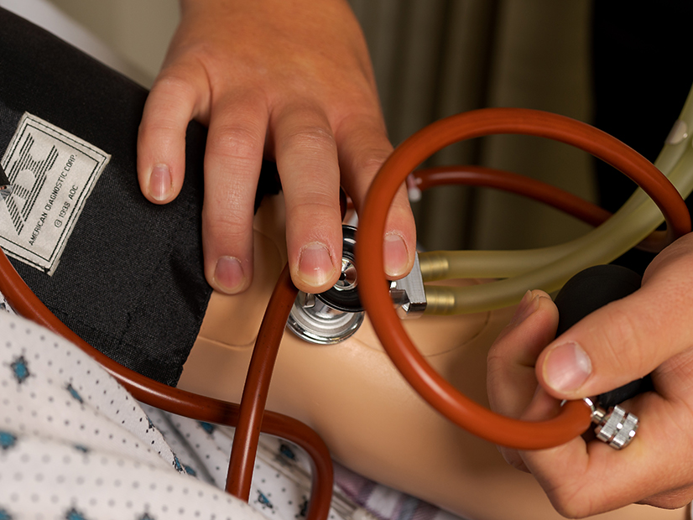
[request] What is the real-world size of the cuff fabric label tag at its longest?
[reply] I make the cuff fabric label tag about 0.050m.
[request] The cuff fabric label tag width?
[reply] 0.029m, roughly.
